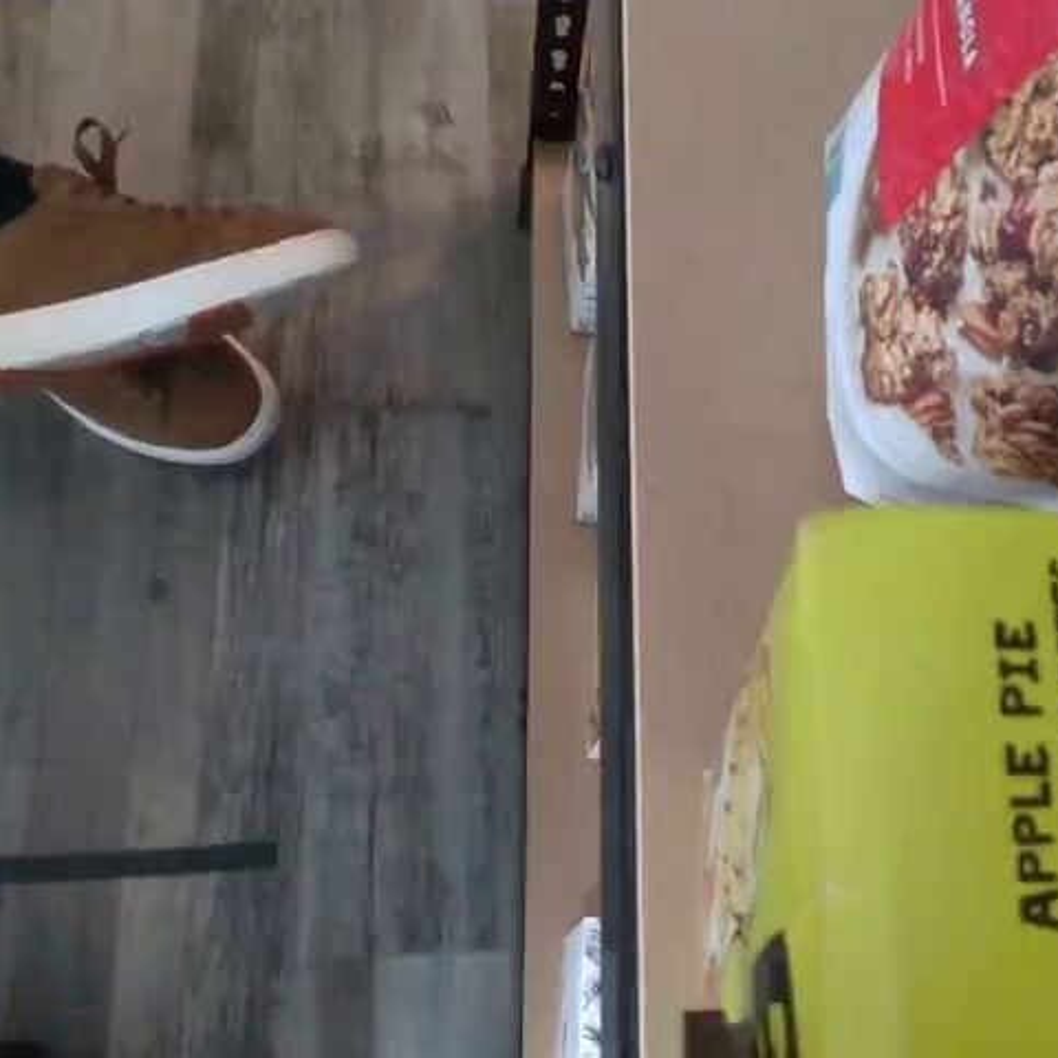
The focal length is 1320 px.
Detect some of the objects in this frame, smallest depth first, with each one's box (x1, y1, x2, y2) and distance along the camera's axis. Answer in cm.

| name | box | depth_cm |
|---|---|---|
| granola bag | [555, 917, 604, 1058] | 72.8 |
| granola bag | [562, 51, 597, 335] | 97.5 |
| brown shoe | [48, 337, 280, 465] | 100.2 |

